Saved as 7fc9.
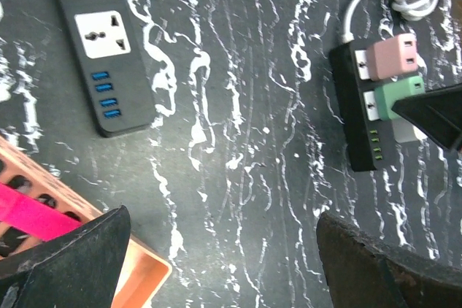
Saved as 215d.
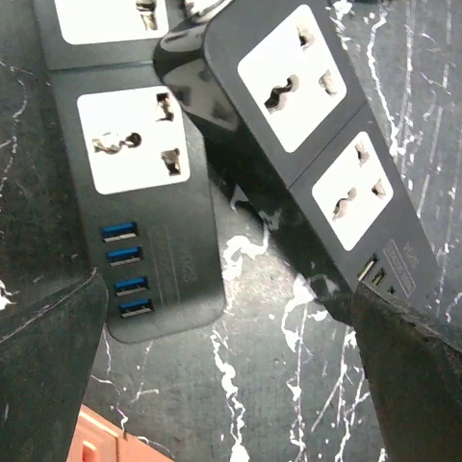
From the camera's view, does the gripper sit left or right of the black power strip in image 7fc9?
right
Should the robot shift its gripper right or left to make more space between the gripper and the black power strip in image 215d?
right
